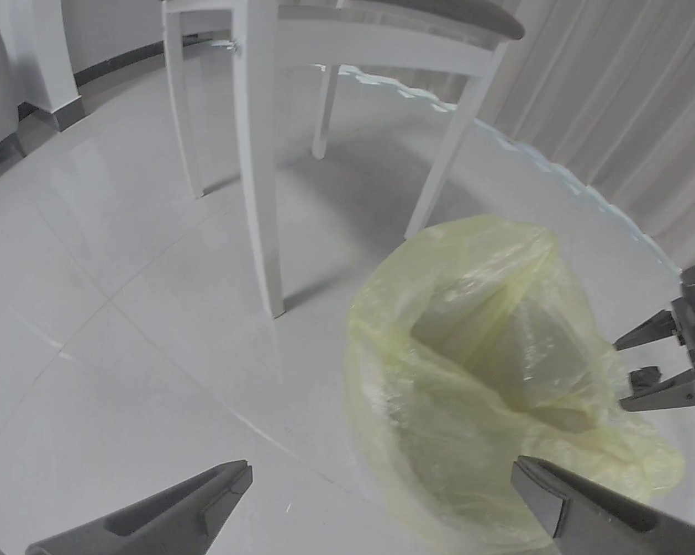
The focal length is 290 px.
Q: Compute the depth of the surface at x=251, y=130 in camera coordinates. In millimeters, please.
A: 230 mm
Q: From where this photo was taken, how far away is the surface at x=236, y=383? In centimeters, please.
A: 38.7 cm
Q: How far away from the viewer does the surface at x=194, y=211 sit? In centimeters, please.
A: 59.2 cm
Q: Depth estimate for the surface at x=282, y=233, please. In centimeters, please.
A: 58.3 cm
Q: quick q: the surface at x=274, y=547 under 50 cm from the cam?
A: yes
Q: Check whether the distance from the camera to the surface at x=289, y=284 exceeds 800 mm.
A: no
